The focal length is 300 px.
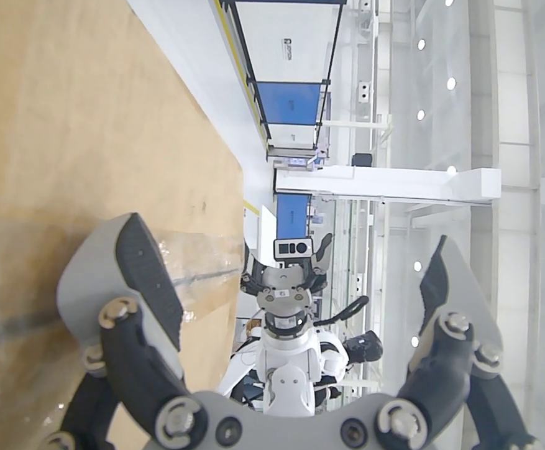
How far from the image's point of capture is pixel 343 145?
245.25 inches

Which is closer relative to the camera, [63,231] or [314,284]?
[63,231]

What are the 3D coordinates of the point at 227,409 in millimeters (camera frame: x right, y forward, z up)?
(-10, 63, -39)

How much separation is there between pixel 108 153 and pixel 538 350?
5.968 m

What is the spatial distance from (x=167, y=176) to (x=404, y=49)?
289.20 inches

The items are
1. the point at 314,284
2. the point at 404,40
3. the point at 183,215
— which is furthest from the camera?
the point at 404,40

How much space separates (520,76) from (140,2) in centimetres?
524.3

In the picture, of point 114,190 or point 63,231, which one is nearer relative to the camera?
point 63,231

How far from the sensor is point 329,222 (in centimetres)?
688.7

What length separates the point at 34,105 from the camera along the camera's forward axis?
0.265 feet

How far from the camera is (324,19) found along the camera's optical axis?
2781 millimetres

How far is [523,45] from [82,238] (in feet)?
20.376

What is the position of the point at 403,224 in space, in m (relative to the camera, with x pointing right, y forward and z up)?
(2.857, 6.316, 0.007)

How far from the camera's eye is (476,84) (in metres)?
4.681

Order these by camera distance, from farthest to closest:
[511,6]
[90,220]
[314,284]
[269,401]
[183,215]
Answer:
[511,6] > [269,401] > [314,284] > [183,215] > [90,220]

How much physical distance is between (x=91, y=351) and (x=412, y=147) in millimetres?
6797

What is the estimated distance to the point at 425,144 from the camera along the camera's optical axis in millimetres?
5915

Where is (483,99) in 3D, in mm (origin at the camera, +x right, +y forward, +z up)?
(3473, 4576, 2082)

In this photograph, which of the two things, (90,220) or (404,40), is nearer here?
(90,220)

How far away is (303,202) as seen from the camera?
657.1cm

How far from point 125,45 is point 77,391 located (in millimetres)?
122

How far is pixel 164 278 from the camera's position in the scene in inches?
4.00

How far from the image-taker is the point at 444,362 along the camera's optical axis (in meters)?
0.068
